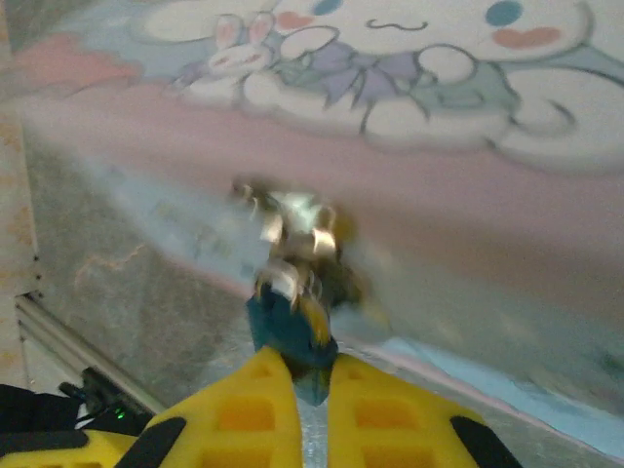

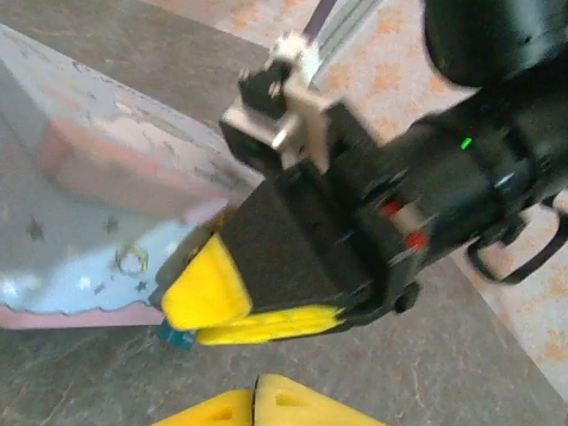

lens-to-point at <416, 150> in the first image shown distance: 19.4 centimeters
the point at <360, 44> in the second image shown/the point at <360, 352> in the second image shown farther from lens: The point at <360, 44> in the second image shown
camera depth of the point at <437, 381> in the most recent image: 46.5 centimeters
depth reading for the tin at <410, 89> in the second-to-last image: 18.8 centimeters
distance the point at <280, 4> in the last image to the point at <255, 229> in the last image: 65.8 centimeters
